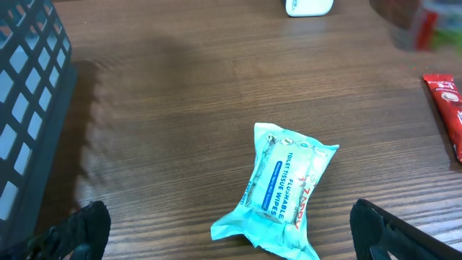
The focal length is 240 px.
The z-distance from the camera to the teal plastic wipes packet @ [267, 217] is 17.1 centimetres.
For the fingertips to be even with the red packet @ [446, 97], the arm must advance 20.7 centimetres.
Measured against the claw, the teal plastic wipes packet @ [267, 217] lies right.
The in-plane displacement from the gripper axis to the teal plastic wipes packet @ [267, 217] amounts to 2.7 centimetres to the right and 6.0 centimetres down.
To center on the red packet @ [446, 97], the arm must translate right.
